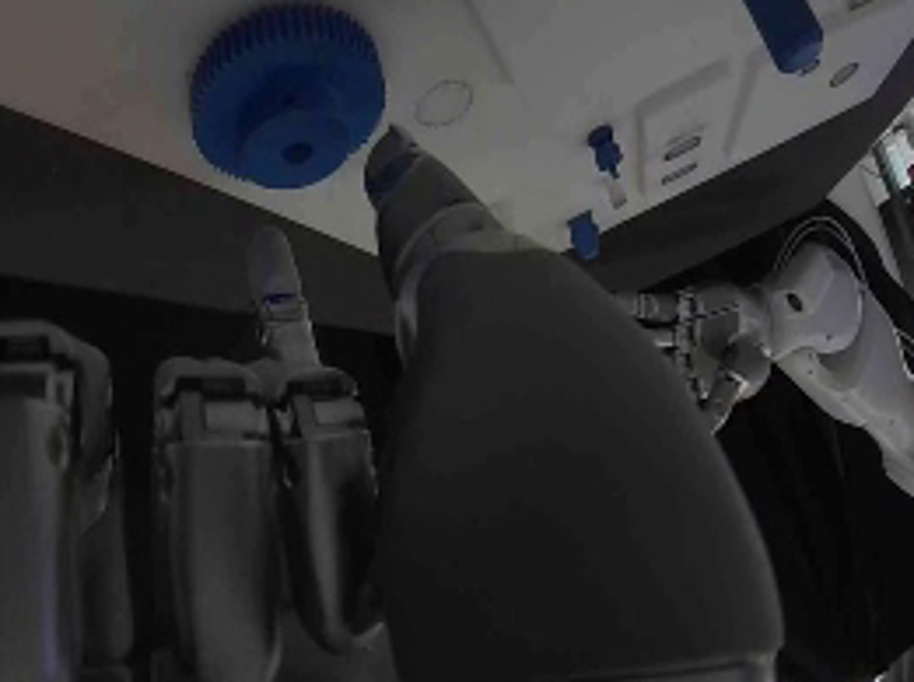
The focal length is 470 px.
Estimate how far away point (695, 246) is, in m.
0.551
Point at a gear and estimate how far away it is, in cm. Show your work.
Position in the image: (288, 96)
Edge pixels: (287, 5), (287, 187)
Span in pixels = 187 − 5 = 182 px
Real span ≈ 4.7 cm
Distance = focal length × real span / span in pixels = 470 × 4.7 / 182 = 12.1 cm
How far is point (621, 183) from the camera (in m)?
0.283
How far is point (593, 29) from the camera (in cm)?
13.0
